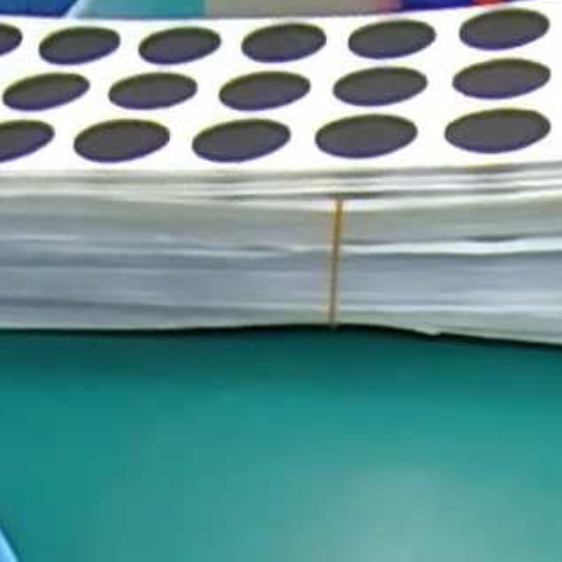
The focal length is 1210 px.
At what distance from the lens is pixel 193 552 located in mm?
297

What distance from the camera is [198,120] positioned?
1.251 feet

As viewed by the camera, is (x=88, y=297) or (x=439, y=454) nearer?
(x=439, y=454)

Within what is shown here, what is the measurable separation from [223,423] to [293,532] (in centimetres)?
5.3

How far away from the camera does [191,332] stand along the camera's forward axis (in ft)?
1.230

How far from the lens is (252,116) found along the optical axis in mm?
384

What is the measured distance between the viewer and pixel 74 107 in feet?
1.309

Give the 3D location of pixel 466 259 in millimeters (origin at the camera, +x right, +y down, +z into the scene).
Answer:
(53, -6, 349)

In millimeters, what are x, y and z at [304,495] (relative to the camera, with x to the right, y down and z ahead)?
(6, 55, 312)

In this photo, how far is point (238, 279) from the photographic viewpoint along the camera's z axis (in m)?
0.365

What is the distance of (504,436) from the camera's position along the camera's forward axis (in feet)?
1.059

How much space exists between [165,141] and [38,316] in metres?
0.069

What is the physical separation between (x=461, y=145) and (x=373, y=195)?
0.093 feet

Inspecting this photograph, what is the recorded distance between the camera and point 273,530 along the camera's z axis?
0.989ft

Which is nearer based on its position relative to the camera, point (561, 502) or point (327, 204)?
point (561, 502)

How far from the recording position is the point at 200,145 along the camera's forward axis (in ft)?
1.201

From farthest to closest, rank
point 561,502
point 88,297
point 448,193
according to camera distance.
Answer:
point 88,297
point 448,193
point 561,502

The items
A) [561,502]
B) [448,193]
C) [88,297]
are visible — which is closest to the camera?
[561,502]

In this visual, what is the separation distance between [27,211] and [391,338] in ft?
0.382

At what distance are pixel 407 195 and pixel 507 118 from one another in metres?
0.037

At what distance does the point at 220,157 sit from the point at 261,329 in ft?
0.175

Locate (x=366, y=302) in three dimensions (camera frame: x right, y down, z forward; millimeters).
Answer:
(25, 6, 361)
